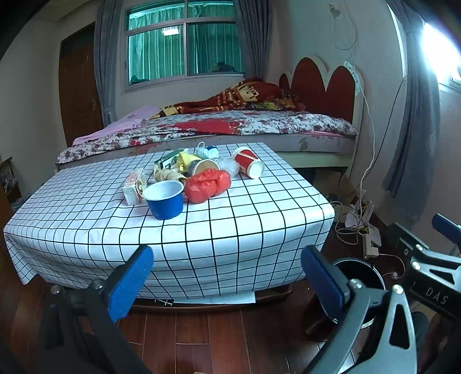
The blue cup is roughly 7.3 cm across.
The distance from the camera to the small carton is 36.1 cm.
The camera sees the blue cup at a depth of 30.5 cm.
Along the camera's viewing axis, the bed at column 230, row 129 is 78.8 cm out.
Depth-wise, of the white checked cloth and the crumpled red plastic bag, the nearer is the white checked cloth.
